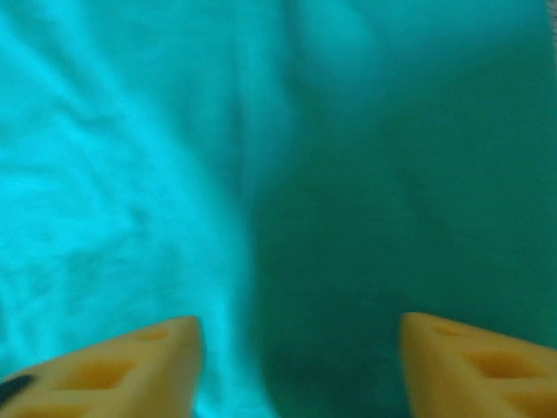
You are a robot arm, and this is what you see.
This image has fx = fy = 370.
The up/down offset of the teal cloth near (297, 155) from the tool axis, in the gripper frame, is 31 millimeters up.
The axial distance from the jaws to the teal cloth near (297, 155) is 45 millimeters.
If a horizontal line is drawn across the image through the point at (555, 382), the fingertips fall above it.
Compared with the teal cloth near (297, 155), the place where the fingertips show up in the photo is lower.
